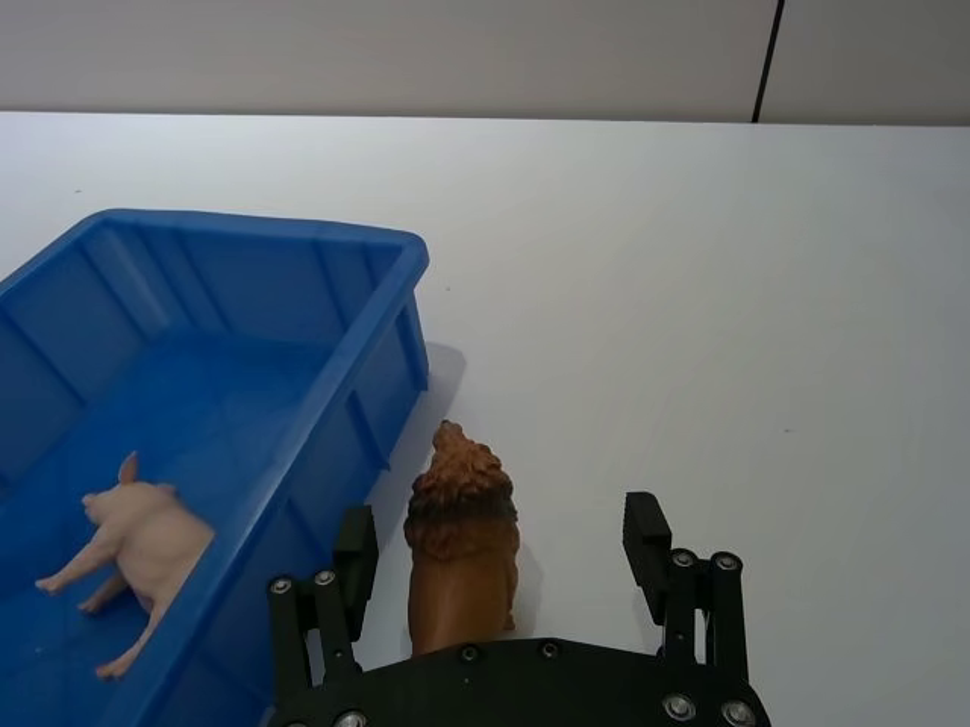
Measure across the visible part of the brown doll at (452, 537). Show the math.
Real span ~ 3.3 cm
Edge pixels: (407, 539), (519, 535)
Apparent span = sqrt((519 - 407)**2 + (539 - 535)**2) = 112 px
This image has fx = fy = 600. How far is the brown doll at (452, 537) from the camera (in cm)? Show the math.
Depth = focal length * real span / apparent span = 600 * 3.3 / 112 = 17.7 cm
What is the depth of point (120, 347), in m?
0.305
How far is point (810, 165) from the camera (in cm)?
38.7
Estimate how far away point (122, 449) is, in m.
0.273
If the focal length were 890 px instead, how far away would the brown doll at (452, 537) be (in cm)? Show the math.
Depth = focal length * real span / apparent span = 890 * 3.3 / 112 = 26.2 cm
